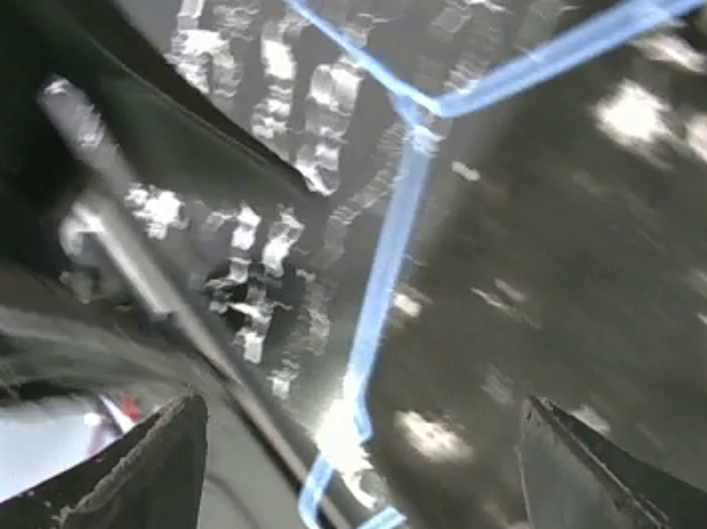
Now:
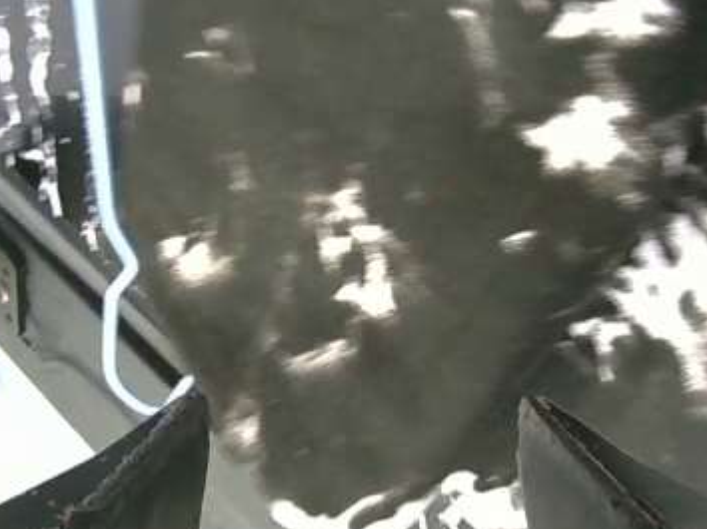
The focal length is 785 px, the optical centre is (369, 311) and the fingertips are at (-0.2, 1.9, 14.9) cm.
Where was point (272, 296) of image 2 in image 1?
[501, 479]
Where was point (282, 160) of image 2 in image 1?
[534, 381]
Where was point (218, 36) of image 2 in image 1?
[508, 292]
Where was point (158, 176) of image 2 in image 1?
[414, 369]
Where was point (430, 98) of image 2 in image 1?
[670, 369]
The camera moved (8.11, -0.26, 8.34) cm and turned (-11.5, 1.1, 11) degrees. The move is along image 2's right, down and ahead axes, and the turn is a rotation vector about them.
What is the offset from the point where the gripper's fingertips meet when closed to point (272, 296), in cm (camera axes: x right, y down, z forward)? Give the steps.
Match in image 1: (501, 479)
Lens distortion: small
Corrected for the turn = (501, 479) rotated by (11.5, -1.1, -11) degrees = (497, 294)
Disparity in x = 497 − 272 = 225 px
Pixels from centre = 497 − 369 = 128 px
Depth = (focal length × move right − pixels from centre × move ahead) ÷ disparity = (785 × 8.11 − 128 × 8.34) ÷ 225 = (6366.35 − 1067.52) ÷ 225 = 5298.83 ÷ 225 = 23.6 cm
Right of the camera = (x − centre x) × depth ÷ focal length = (272 − 369) × 23.6 ÷ 785 = -2.9 cm
Down from the camera = (y − centre y) × depth ÷ focal length = (296 − 311) × 23.6 ÷ 785 = -0.5 cm
From the fingertips = (right, down, depth) − fingertips = (-2.9, -0.5, 23.6) − (-0.2, 1.9, 14.9) = (-2.7, -2.4, 8.7) cm
Is that point where the fingertips would close? no
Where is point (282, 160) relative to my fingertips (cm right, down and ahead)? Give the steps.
Match in image 1: (534, 381)
Lens distortion: small
Corrected for the turn = (534, 381) rotated by (11.5, -1.1, -11) degrees = (515, 192)
Disparity in x = 515 − 282 = 233 px
Pixels from centre = 515 − 369 = 146 px
Depth = (focal length × move right − pixels from centre × move ahead) ÷ disparity = (785 × 8.11 − 146 × 8.34) ÷ 233 = (6366.35 − 1217.64) ÷ 233 = 5148.71 ÷ 233 = 22.1 cm
Right of the camera = (x − centre x) × depth ÷ focal length = (282 − 369) × 22.1 ÷ 785 = -2.4 cm
Down from the camera = (y − centre y) × depth ÷ focal length = (160 − 311) × 22.1 ÷ 785 = -4.3 cm
From the fingertips = (right, down, depth) − fingertips = (-2.4, -4.3, 22.1) − (-0.2, 1.9, 14.9) = (-2.2, -6.2, 7.2) cm
Is that point where the fingertips would close? no
